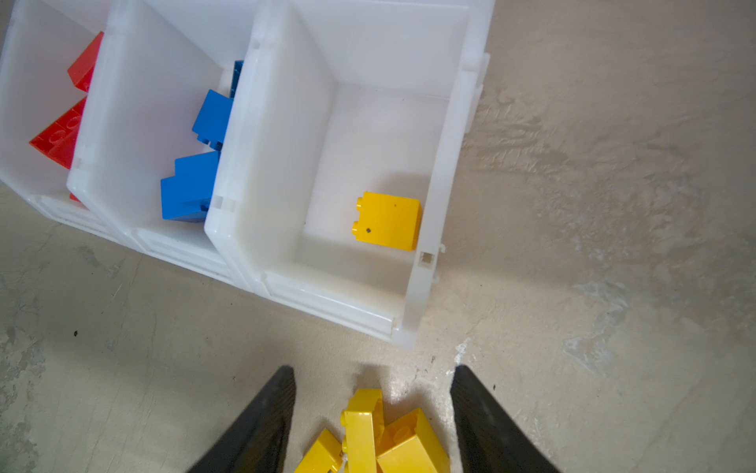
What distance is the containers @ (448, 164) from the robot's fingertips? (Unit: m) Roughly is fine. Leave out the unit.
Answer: 0.09
